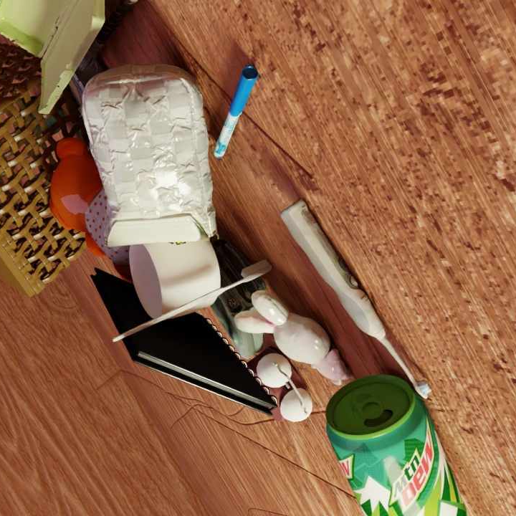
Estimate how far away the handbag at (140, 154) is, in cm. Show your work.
Edge pixels: (135, 65), (163, 243)
Physical span across the view ≈ 17.0 cm
Span in pixels = √((163 - 135)² + (243 - 65)²) = 180 px
Focal length ≈ 660 px
Distance = focal length × physical span / span in pixels = 660 × 17.0 / 180 = 62.3 cm
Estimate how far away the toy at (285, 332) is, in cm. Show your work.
Edge pixels: (241, 311), (351, 378)
Physical span across the view ≈ 12.7 cm
Span in pixels = √((351 - 241)² + (378 - 311)²) = 129 px
Distance = focal length × physical span / span in pixels = 660 × 12.7 / 129 = 65.0 cm
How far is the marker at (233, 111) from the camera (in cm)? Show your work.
Edge pixels: (253, 66), (214, 156)
Physical span across the view ≈ 8.2 cm
Span in pixels = √((253 - 214)² + (156 - 66)²) = 98 px
Distance = focal length × physical span / span in pixels = 660 × 8.2 / 98 = 55.2 cm
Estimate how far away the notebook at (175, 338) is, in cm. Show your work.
Edge pixels: (95, 269), (277, 406)
Physical span across the view ≈ 24.9 cm
Span in pixels = √((277 - 95)² + (406 - 269)²) = 228 px
Distance = focal length × physical span / span in pixels = 660 × 24.9 / 228 = 72.1 cm
